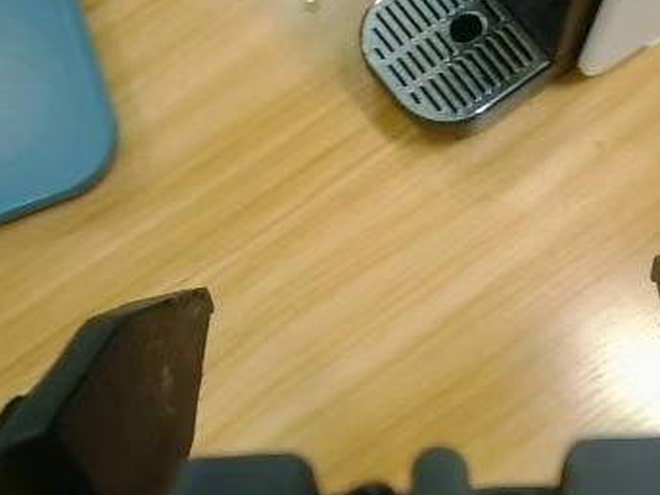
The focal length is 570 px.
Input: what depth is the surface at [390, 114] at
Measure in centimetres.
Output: 32.4 cm.
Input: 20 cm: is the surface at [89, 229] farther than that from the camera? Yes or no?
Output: Yes.
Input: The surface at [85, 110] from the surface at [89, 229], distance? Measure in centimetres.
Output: 6.7 cm.
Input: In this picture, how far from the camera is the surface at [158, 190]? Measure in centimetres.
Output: 33.0 cm.
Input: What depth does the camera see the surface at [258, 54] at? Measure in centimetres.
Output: 34.7 cm.
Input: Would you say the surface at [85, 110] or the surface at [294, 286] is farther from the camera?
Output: The surface at [85, 110].
